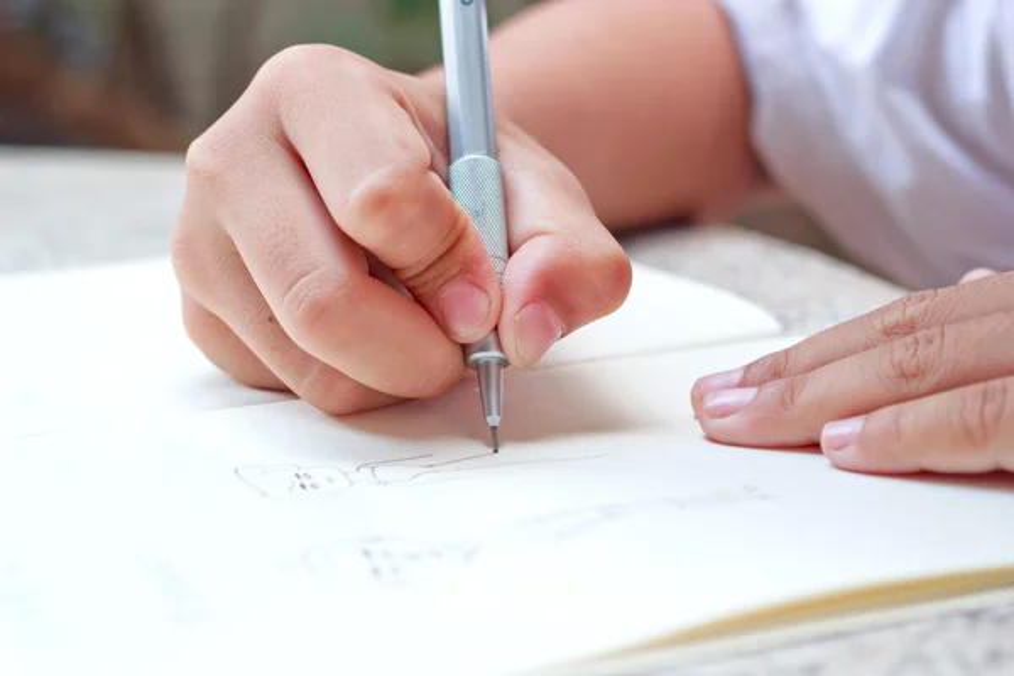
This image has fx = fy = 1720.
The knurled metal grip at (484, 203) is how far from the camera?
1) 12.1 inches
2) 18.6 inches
1
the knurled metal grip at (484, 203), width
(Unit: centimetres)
0.8 centimetres
